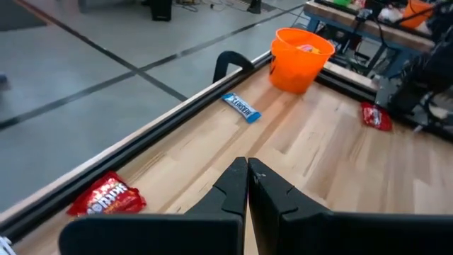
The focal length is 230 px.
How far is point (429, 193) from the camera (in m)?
0.413
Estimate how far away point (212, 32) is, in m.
3.142
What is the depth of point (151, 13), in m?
3.075
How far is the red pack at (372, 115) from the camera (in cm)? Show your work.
Real size ≈ 7.4 cm
Endpoints: (362, 112), (391, 122)
Apparent size = sqrt((391 - 362)^2 + (122 - 112)^2) = 31 px
Depth = focal length * real size / apparent size = 230 * 7.4 / 31 = 54.9 cm
